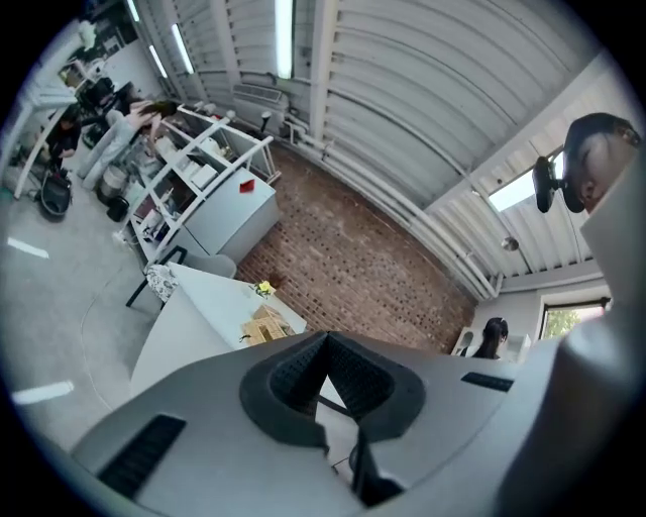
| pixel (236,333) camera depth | 0.463 meters |
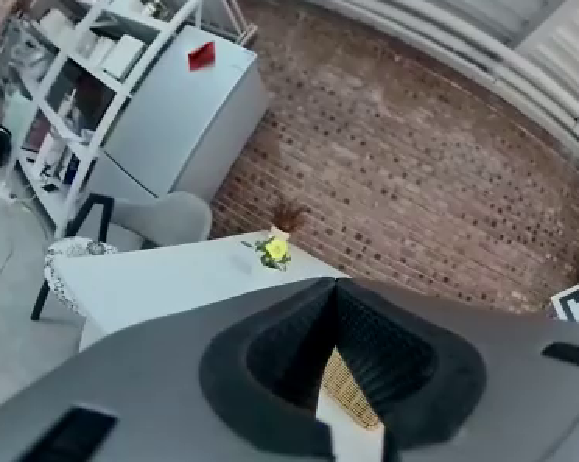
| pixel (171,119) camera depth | 1.047 meters |
